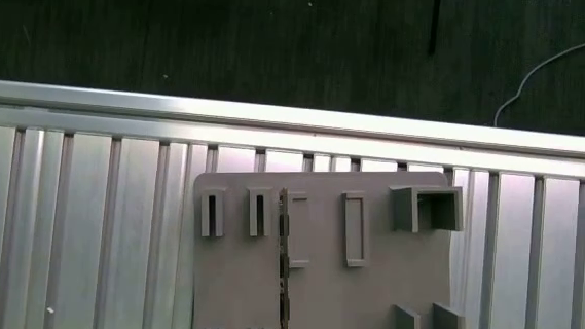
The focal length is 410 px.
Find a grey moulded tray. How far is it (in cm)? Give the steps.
Location: (368, 243)
Endpoints: (196, 288), (450, 290)
Size in the image = sqrt((450 - 196)^2 + (290 - 288)^2) = 254 px
Real size ≈ 20.6 cm
Depth = focal length * real size / size in the image = 410 * 20.6 / 254 = 33.3 cm
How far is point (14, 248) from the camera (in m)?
0.327
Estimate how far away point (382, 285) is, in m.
0.329
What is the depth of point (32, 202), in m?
0.329
